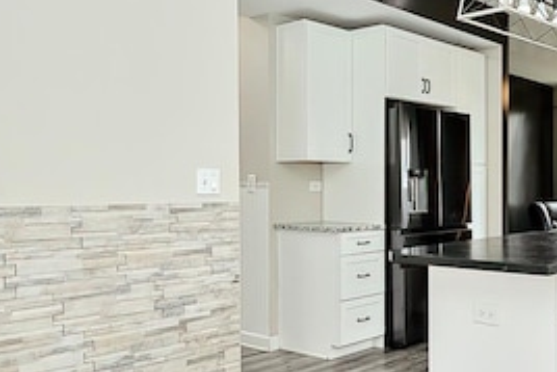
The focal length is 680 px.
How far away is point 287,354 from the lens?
16.1ft

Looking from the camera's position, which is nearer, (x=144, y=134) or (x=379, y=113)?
(x=144, y=134)

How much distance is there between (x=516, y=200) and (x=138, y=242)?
5.39m

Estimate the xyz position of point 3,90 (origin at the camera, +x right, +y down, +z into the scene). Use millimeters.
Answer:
(-937, -334, 2703)

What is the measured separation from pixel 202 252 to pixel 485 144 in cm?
342

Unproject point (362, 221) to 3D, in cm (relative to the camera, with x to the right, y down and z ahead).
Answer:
(63, 26, 504)

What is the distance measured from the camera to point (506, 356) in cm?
250

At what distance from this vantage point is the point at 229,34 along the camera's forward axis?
10.9 ft

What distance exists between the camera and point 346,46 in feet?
16.8

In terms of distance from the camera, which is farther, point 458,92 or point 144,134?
point 458,92

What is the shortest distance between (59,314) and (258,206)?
2.57m

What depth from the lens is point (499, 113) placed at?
19.1 ft

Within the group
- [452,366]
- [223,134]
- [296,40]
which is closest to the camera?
[452,366]

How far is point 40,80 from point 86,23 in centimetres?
29

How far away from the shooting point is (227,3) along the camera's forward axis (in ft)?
10.9

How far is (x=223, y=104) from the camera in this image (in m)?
3.29

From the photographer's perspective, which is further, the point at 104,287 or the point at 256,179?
the point at 256,179

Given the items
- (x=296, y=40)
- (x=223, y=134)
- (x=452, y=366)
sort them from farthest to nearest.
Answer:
1. (x=296, y=40)
2. (x=223, y=134)
3. (x=452, y=366)

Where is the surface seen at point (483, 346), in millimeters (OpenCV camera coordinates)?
(806, 637, 2592)

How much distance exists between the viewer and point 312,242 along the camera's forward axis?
16.0 ft

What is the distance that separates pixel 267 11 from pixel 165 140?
7.44 feet

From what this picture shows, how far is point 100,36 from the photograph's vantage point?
2924 millimetres

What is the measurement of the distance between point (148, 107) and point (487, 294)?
5.25ft
